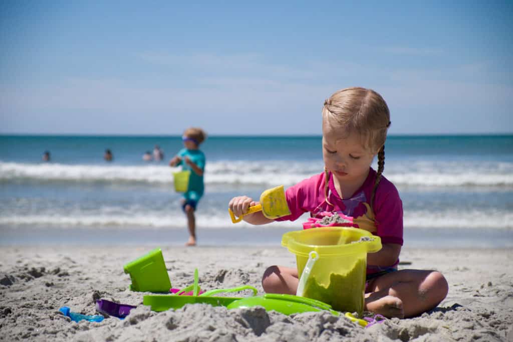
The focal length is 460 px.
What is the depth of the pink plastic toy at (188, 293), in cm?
290.8
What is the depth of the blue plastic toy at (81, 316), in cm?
239.3
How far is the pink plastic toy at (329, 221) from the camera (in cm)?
243.6
